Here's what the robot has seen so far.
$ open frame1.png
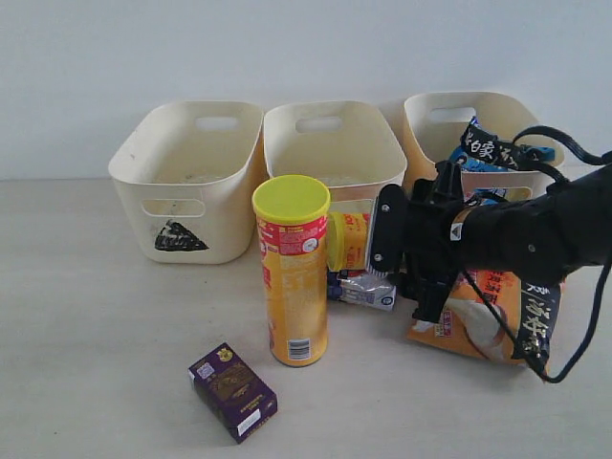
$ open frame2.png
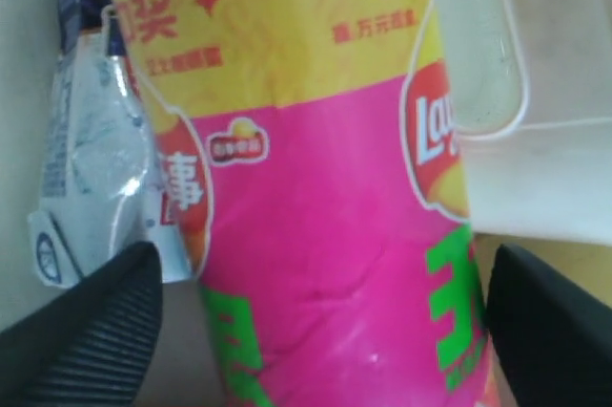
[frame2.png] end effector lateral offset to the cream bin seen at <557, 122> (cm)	right: 5
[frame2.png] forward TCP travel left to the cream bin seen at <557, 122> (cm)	1
